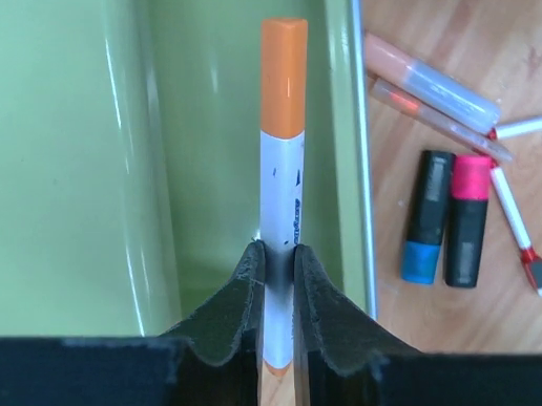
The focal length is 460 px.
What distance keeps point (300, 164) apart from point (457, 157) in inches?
9.79

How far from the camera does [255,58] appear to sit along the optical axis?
0.960 ft

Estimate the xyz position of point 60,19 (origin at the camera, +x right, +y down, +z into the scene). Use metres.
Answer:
(-0.092, -0.080, 0.200)

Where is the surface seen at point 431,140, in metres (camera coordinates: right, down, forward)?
(0.126, -0.050, 0.354)

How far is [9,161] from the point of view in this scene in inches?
8.24

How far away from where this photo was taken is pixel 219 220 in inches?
12.21

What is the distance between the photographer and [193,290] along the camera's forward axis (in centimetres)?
31.7

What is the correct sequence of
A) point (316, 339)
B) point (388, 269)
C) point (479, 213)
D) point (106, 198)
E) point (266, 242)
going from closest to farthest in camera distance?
point (316, 339) < point (266, 242) < point (106, 198) < point (479, 213) < point (388, 269)

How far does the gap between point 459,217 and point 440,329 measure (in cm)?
10.0

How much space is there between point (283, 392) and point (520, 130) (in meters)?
0.297

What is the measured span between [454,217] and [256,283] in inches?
11.07

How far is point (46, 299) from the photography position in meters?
0.219

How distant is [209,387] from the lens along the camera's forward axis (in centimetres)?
4.1

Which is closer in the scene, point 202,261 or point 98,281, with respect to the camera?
point 98,281

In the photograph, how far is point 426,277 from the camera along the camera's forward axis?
35.4cm

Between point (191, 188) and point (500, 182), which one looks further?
point (500, 182)

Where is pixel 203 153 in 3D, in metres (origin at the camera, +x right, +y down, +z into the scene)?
(-0.045, -0.033, 0.304)

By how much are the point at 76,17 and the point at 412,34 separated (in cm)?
24.7

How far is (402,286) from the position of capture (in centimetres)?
37.5

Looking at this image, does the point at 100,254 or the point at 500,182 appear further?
the point at 500,182

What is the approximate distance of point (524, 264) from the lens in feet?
1.149

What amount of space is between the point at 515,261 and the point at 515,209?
4.5 centimetres

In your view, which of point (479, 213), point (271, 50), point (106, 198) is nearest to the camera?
point (271, 50)
